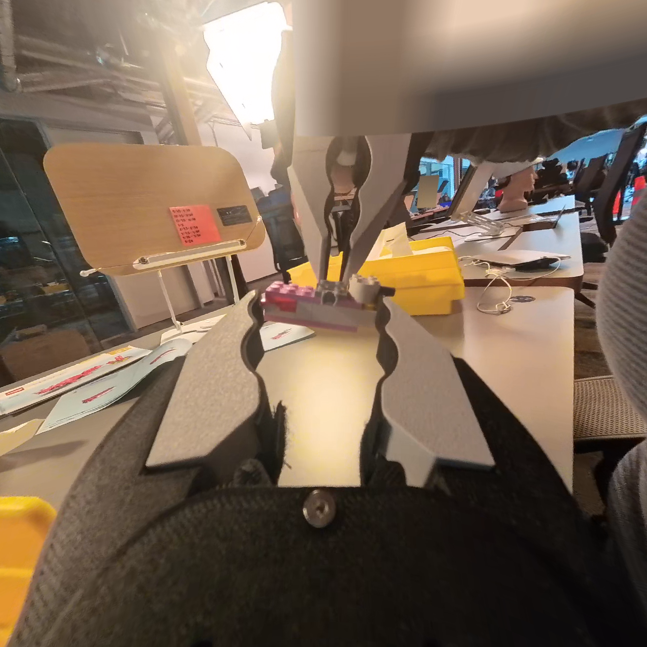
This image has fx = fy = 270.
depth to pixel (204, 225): 0.565 metres
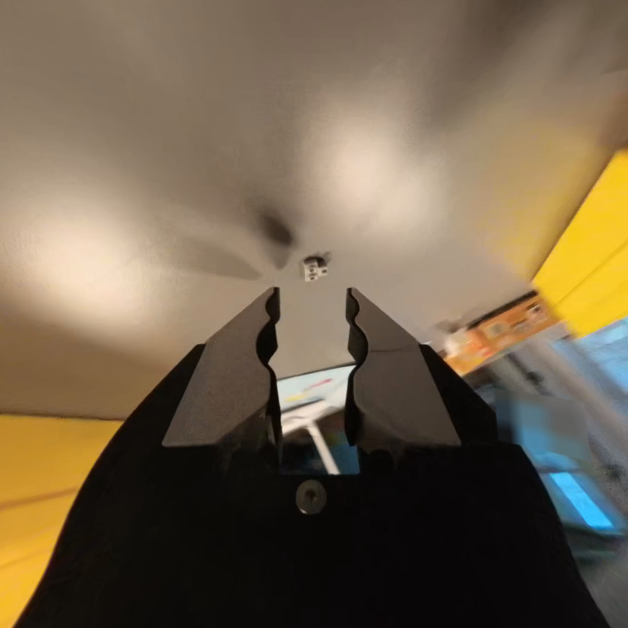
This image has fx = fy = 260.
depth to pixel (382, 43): 0.085 metres
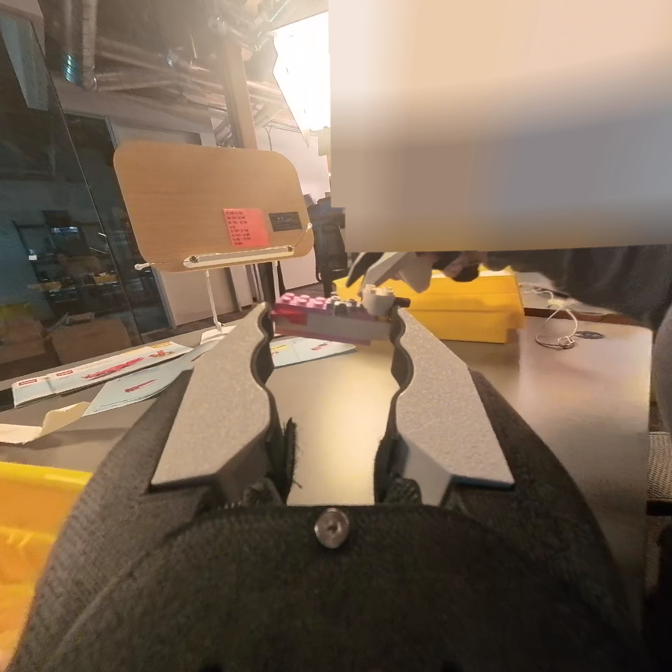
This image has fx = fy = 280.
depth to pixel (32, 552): 0.100 metres
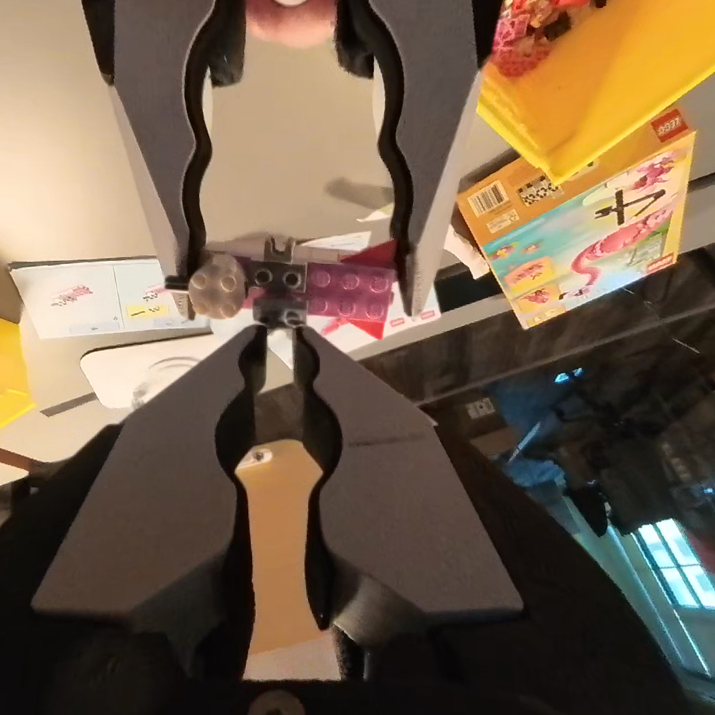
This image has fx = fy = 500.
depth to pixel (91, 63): 0.320 metres
